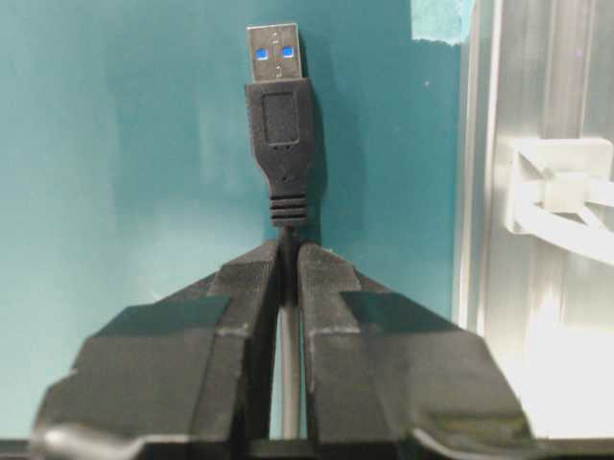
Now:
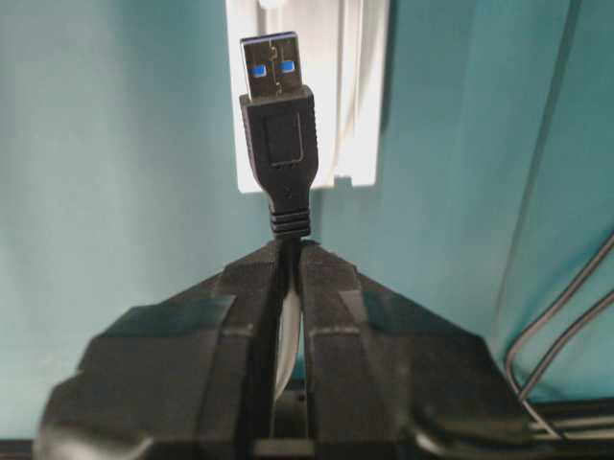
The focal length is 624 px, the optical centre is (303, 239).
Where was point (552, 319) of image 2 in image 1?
out of view
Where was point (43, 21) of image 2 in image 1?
out of view
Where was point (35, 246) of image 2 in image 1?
out of view
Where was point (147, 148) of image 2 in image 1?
out of view
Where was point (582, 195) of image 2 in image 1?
out of view
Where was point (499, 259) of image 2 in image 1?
out of view
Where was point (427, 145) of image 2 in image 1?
out of view
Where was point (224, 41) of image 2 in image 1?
out of view
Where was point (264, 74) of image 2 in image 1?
moved
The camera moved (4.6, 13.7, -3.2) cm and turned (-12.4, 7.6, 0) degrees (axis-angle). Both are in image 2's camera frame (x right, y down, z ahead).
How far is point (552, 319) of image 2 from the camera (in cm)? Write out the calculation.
In image 1: out of view, so can't triangulate
Depth by eye ≈ 37.5 cm
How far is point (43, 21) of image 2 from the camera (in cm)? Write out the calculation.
In image 1: out of view, so can't triangulate
Depth by eye ≈ 24.6 cm
